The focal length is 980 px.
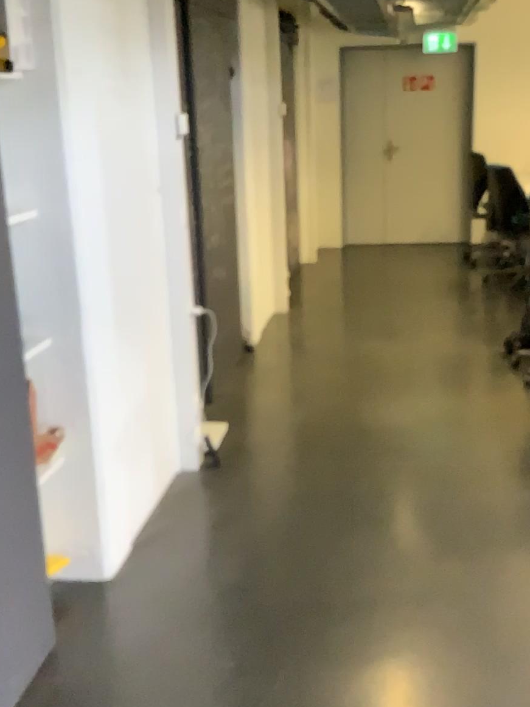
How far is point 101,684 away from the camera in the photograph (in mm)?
2742

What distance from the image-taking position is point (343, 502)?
12.9 feet

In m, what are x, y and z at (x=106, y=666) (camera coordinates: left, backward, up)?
(0.46, -2.83, -0.90)

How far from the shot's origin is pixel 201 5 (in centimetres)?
500

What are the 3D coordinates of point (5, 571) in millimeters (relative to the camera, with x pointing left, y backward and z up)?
(696, -2661, -584)

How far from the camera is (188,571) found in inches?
134

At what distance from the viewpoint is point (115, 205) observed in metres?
3.50

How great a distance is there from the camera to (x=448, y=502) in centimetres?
386

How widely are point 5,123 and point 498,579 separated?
82.9 inches

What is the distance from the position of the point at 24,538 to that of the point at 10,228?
35.5 inches

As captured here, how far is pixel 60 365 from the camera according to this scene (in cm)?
322

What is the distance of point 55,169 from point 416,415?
247 cm

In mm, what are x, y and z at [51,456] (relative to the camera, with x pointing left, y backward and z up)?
(704, -3270, -341)

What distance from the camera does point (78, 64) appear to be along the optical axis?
319 cm

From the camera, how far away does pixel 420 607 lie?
10.1 ft
